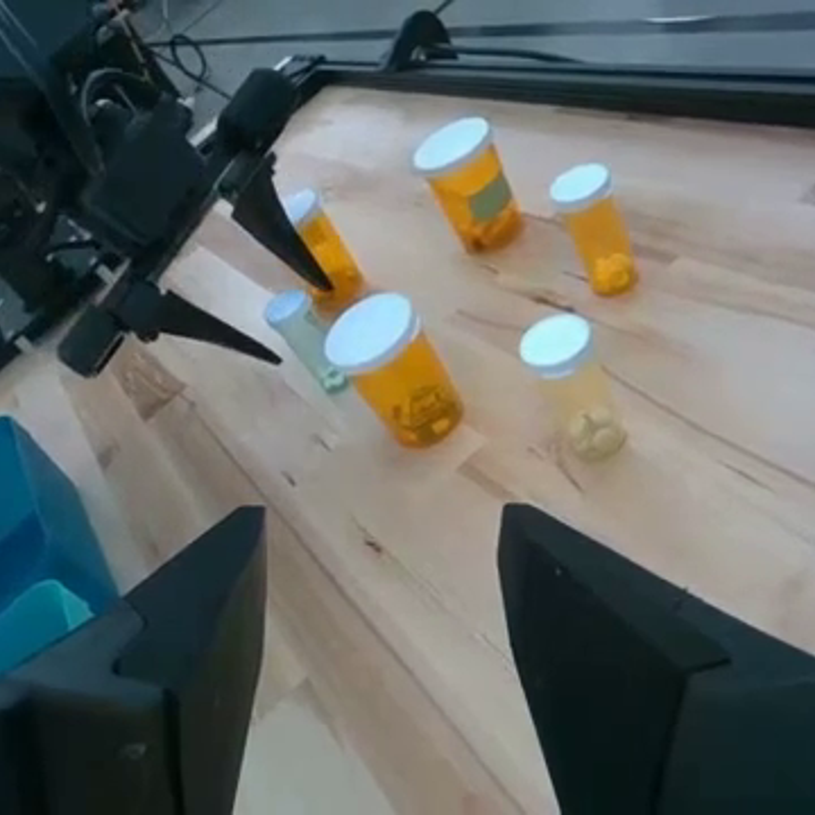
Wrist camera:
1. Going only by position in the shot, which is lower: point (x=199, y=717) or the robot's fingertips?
point (x=199, y=717)
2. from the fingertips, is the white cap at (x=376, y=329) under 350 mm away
yes
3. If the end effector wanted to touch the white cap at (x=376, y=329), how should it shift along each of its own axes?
18 mm right / 25 mm down / 231 mm forward
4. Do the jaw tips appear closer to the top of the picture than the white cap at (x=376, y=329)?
no
